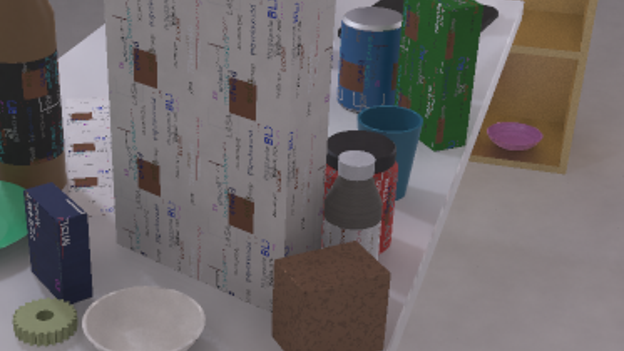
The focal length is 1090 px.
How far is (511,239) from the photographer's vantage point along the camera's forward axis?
93.85 inches

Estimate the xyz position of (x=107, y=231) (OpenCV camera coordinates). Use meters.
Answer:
(-0.198, 0.054, 1.046)

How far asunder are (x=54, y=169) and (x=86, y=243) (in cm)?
20.4

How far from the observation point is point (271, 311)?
36.82 inches

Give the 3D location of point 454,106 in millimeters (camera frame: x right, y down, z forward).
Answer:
(152, -75, 1213)

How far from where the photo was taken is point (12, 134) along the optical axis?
105.9cm

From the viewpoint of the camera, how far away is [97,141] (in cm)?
122.1

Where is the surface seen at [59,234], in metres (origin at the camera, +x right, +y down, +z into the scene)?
(-0.211, 0.049, 0.895)

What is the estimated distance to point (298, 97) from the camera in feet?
2.778

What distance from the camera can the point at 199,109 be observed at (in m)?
0.896

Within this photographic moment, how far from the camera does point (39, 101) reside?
1.052 meters

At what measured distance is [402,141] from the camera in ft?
3.560

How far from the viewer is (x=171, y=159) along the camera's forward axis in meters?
0.938

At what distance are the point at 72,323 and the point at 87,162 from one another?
1.049 feet
